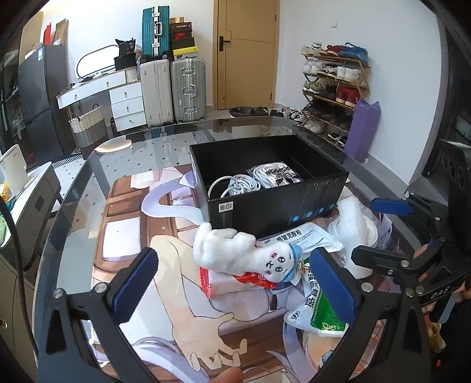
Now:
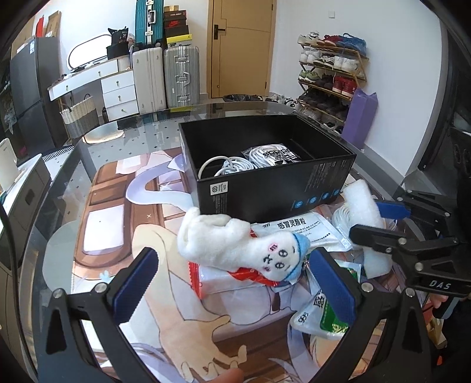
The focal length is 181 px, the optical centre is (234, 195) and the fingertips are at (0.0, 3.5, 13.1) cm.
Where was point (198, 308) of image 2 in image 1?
[206, 306]
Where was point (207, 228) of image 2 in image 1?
[220, 241]
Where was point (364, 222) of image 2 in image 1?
[352, 233]
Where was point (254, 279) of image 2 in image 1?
[255, 283]
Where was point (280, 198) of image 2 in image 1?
[279, 214]
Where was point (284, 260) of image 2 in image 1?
[282, 265]
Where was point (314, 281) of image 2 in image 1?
[307, 285]
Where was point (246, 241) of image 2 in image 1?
[252, 250]
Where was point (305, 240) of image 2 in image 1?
[299, 249]
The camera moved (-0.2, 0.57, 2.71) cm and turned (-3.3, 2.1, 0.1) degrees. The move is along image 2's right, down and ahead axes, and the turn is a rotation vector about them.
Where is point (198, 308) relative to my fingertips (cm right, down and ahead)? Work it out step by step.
Match in image 1: (206, 306)
Lens distortion: too large to triangulate
Depth by eye ≈ 11.9 cm
Right of the camera ≈ -2.8 cm
Down from the camera ≈ 8.7 cm
From the fingertips = (right, down, depth) - fingertips = (-2.8, 8.7, 11.9) - (0.0, 3.5, 13.1) = (-2.8, 5.2, -1.2) cm
Would the fingertips close on that exact spot? no
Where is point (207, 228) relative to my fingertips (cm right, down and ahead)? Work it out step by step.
Match in image 1: (220, 241)
Lens distortion: small
Corrected for the turn = (220, 241) rotated by (3.3, -2.1, -0.1) degrees = (214, 230)
Disparity in x = 214 - 207 = 7 px, too small to triangulate
Depth by eye ≈ 11.2 cm
Right of the camera = (x - centre x) · depth / focal length = (207 - 234) · 11.2 / 181 = -1.7 cm
Down from the camera = (y - centre y) · depth / focal length = (228 - 195) · 11.2 / 181 = 2.0 cm
From the fingertips = (right, down, depth) - fingertips = (-1.7, 2.0, 11.2) - (0.0, 3.5, 13.1) = (-1.7, -1.5, -1.9) cm
Would the fingertips close on that exact spot? no
